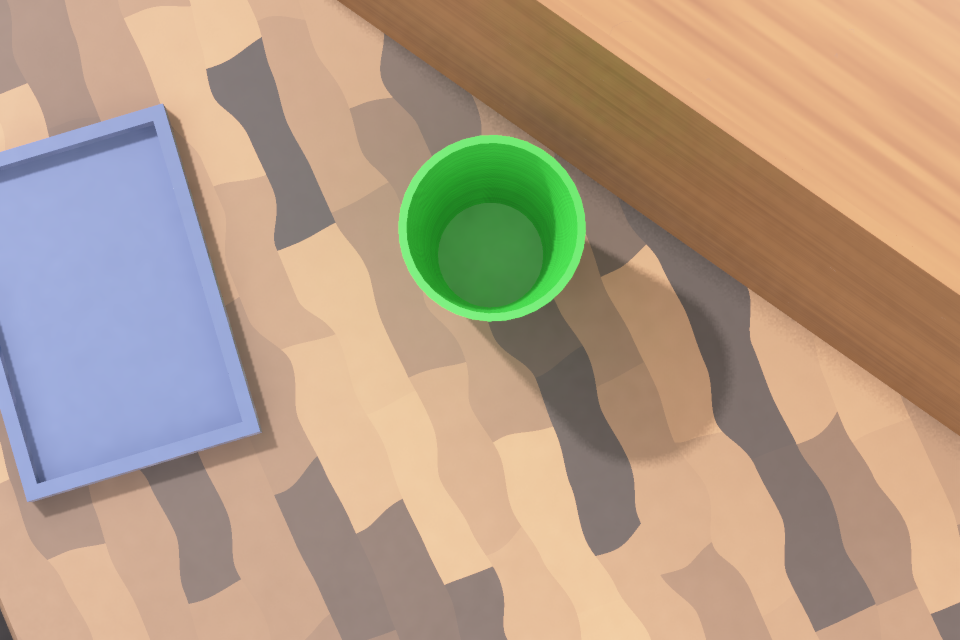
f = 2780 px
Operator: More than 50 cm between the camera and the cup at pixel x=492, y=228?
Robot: yes
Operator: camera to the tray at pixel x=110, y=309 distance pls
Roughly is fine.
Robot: about 113 cm
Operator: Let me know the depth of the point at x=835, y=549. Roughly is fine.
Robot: about 112 cm
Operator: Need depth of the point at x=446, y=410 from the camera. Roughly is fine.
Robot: about 113 cm
